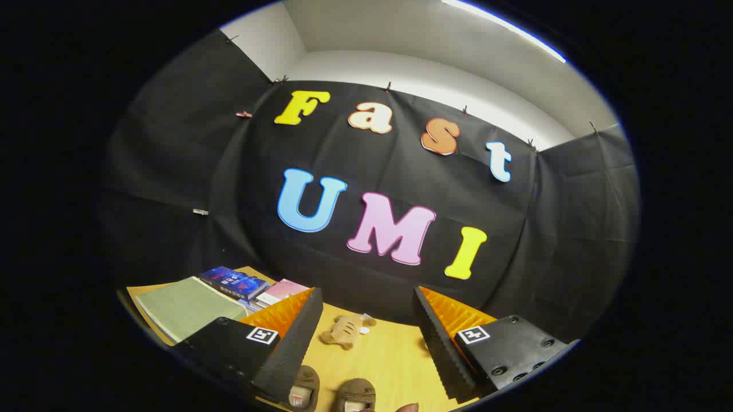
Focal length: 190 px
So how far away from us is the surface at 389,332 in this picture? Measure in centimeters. 62.3
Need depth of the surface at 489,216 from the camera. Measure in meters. 0.812
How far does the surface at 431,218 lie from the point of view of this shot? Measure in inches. 33.0
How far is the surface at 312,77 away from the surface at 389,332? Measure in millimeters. 1903
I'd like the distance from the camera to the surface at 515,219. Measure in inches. 31.3
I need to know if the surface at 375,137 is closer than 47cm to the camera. No
